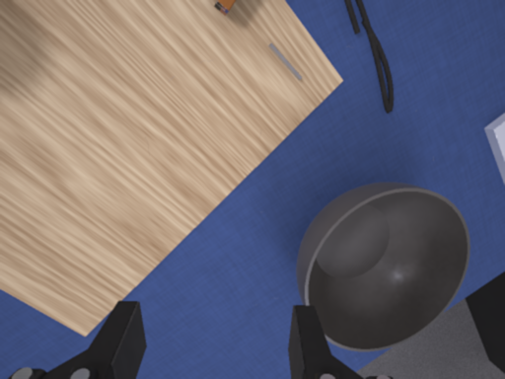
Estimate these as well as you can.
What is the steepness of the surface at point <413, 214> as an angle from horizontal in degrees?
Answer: 50
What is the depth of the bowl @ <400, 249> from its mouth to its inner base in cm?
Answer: 7.2
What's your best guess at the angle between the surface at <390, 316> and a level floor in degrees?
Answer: 73
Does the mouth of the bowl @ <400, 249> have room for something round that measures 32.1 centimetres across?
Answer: no
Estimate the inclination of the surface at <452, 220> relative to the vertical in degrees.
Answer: 3
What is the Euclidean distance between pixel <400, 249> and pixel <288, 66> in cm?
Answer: 24.8
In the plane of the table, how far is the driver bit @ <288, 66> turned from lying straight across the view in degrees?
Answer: 44
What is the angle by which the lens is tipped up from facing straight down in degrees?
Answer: 22
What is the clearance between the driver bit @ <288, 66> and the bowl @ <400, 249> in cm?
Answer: 11.6
